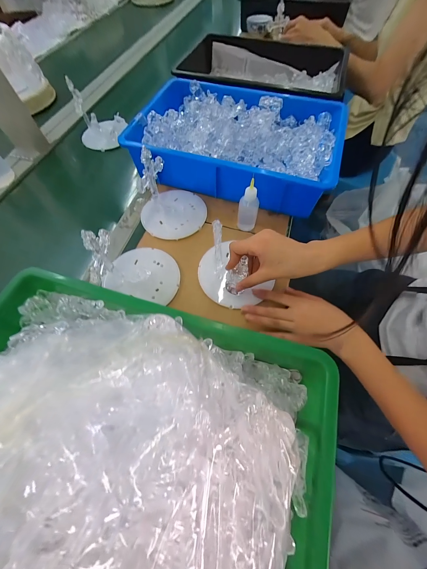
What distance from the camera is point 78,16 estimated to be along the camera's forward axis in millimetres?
1169

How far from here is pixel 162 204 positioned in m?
0.461

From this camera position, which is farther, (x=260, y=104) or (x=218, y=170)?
(x=260, y=104)

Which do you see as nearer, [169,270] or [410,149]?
[169,270]

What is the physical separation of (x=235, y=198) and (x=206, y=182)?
2.63 inches

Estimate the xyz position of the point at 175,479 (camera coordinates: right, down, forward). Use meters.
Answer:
(-0.025, 0.132, 0.153)

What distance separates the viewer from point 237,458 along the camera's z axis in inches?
6.56

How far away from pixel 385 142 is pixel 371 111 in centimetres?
11.6

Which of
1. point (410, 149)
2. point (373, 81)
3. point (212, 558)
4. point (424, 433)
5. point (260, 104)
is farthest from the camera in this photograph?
point (410, 149)

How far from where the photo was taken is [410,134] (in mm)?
780

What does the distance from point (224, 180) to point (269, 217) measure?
0.116 meters

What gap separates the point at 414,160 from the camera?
0.844 metres

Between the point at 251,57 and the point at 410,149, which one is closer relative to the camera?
the point at 251,57

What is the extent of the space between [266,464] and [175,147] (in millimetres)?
516

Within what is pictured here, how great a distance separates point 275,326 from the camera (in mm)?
331

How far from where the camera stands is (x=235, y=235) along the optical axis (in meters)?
0.435

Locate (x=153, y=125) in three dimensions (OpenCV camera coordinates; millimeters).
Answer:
(-125, -331, 473)

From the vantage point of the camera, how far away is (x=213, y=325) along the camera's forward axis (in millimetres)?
269

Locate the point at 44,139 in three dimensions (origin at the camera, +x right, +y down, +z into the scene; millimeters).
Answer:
(-446, -380, 597)

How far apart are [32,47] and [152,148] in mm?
1179

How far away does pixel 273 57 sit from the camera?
2.221 feet

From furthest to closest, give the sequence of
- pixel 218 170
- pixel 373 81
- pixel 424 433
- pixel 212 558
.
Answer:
pixel 373 81, pixel 218 170, pixel 424 433, pixel 212 558

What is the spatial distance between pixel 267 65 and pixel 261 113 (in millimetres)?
384
